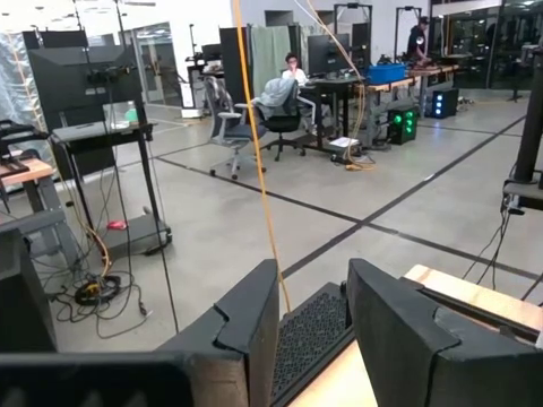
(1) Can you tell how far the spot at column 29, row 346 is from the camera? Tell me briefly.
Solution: Relative to the camera, the spot at column 29, row 346 sits at a depth of 68.7in.
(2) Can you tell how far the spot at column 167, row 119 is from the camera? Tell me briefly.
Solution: Relative to the camera, the spot at column 167, row 119 sits at a depth of 249.5in.
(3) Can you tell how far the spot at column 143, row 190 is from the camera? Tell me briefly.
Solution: Relative to the camera, the spot at column 143, row 190 sits at a depth of 153.9in.
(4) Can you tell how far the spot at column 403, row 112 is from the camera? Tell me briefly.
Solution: Relative to the camera, the spot at column 403, row 112 sits at a depth of 190.6in.
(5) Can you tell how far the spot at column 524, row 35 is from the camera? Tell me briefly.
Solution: Relative to the camera, the spot at column 524, row 35 sits at a depth of 204.8in.
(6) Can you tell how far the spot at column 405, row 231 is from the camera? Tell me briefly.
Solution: Relative to the camera, the spot at column 405, row 231 sits at a depth of 112.1in.
